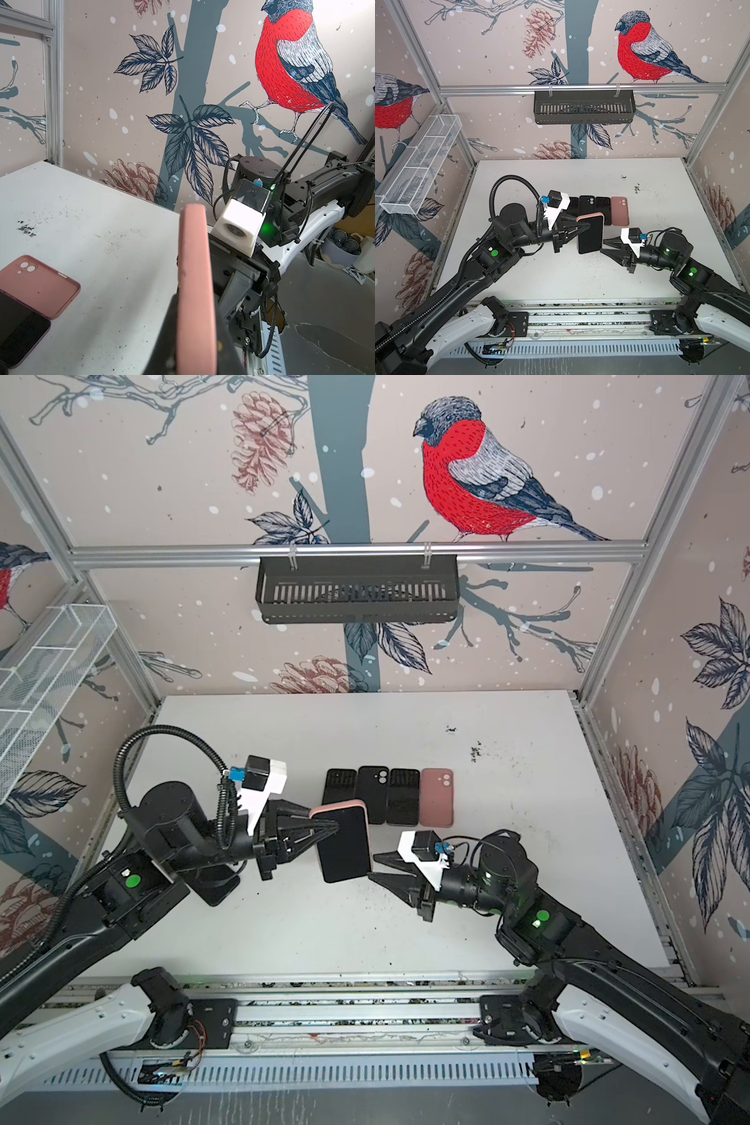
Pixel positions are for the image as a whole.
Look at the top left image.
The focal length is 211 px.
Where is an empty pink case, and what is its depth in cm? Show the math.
Position in the image: (36, 285)
Edges: (6, 266), (69, 304)
Apparent size = √((69 − 6)² + (304 − 266)²) = 74 px
Real size ≈ 15.4 cm
Depth = focal length × real size / apparent size = 211 × 15.4 / 74 = 43.9 cm
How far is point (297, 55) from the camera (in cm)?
55.1
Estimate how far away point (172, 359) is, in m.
0.061
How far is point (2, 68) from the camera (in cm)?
57.4
